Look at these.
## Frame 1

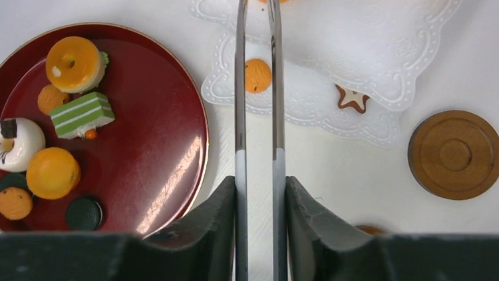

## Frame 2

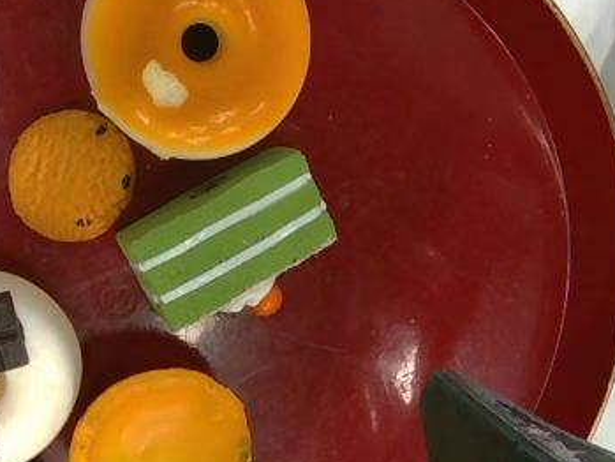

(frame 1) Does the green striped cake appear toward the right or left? Left.
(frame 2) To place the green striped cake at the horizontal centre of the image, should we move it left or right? Right.
